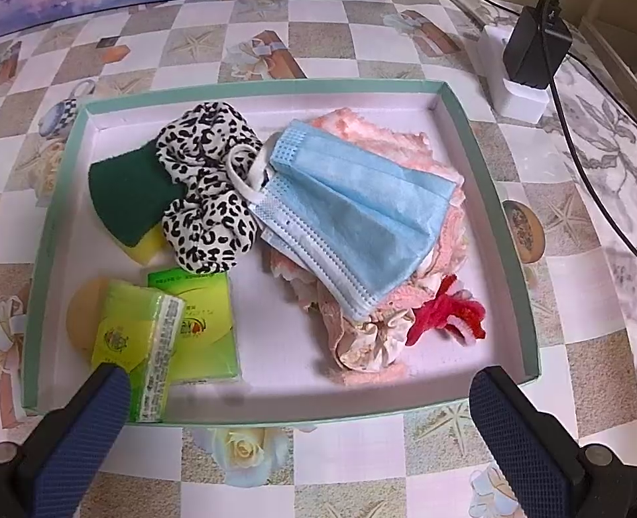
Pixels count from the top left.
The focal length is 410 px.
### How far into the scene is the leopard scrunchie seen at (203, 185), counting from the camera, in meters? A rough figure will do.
0.22

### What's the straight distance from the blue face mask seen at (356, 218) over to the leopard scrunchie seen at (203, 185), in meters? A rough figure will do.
0.09

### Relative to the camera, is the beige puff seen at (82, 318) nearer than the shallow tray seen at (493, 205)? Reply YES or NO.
YES

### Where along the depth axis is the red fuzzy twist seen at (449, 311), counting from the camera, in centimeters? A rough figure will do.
22

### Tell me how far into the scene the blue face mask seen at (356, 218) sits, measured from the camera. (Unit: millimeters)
184

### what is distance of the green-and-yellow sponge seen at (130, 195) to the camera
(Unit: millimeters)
231

